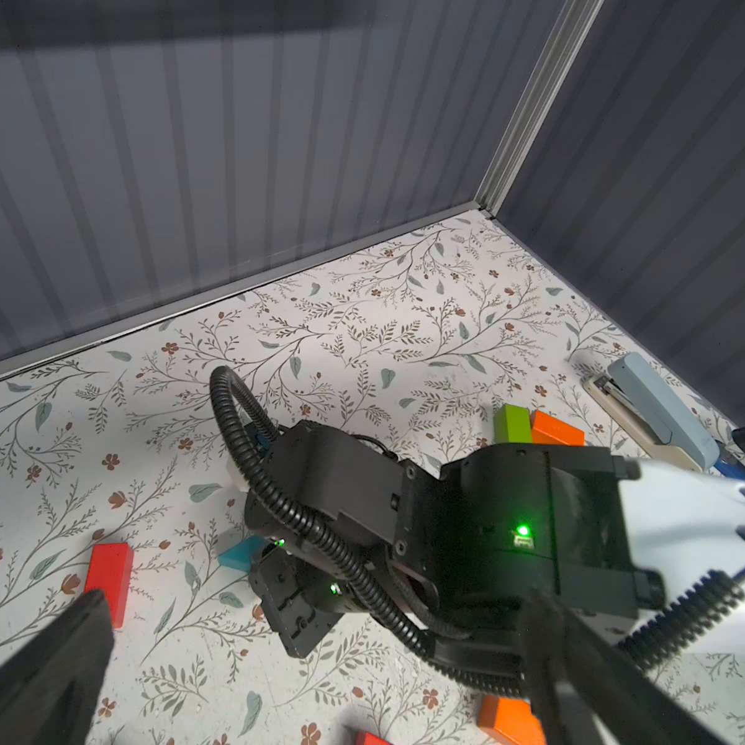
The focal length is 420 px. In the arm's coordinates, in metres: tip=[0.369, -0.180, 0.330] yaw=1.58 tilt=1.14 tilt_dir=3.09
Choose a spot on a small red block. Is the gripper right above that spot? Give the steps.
Small red block: pixel (108, 575)
Going straight down, the gripper lands at: (266, 692)
Offset right in the image ≈ -0.136 m
Offset up in the image ≈ 0.071 m
Image right, in the arm's axes = (cos(yaw), sin(yaw)) = (cos(1.58), sin(1.58)) = (-0.009, 1.000)
Image up, in the arm's axes = (-sin(yaw), cos(yaw)) = (-1.000, -0.009)
Move = offset right × image right + offset up × image up = -0.136 × (-0.009, 1.000) + 0.071 × (-1.000, -0.009) = (-0.070, -0.137) m
Goal = tip + move = (0.369, -0.180) + (-0.070, -0.137) = (0.299, -0.317) m
Length of the move = √((-0.070)² + (-0.137)²) = 0.154 m
Lined up (within 0.02 m)? 0.154 ≥ 0.02, so no
